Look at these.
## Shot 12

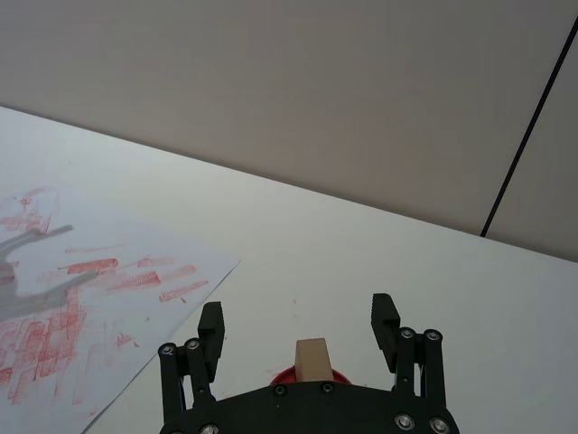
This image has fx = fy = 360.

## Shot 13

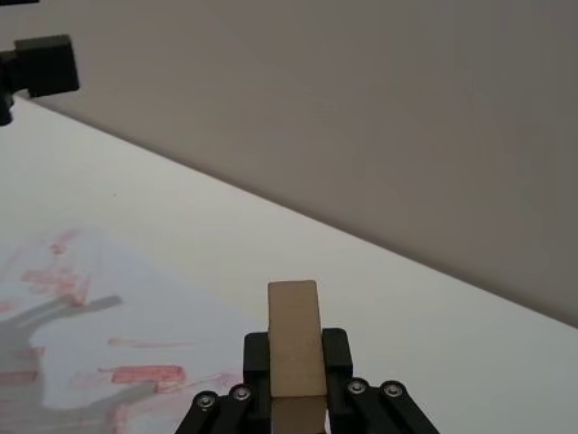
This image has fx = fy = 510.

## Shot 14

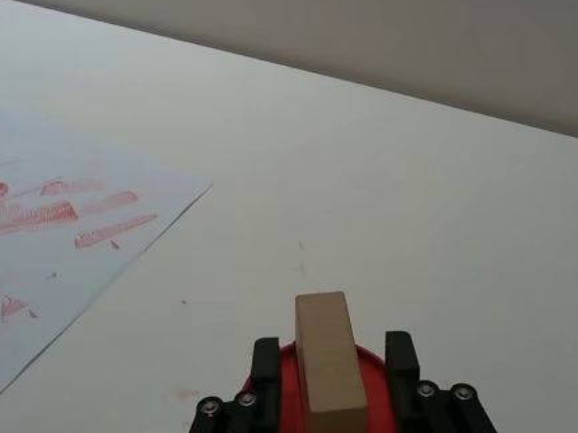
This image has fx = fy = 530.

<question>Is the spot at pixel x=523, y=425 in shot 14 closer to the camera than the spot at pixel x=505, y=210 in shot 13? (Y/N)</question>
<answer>Y</answer>
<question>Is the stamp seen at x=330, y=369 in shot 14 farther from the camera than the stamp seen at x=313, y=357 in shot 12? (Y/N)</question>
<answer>N</answer>
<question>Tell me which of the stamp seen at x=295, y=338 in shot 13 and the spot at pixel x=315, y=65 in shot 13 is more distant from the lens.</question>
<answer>The spot at pixel x=315, y=65 in shot 13</answer>
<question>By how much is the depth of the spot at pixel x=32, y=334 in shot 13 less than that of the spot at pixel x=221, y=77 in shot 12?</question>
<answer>4.6 inches</answer>
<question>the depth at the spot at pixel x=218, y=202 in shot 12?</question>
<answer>16.4 inches</answer>
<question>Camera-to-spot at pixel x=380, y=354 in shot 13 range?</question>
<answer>13.2 inches</answer>
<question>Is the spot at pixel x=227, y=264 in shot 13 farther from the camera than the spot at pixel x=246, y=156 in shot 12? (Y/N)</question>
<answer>N</answer>
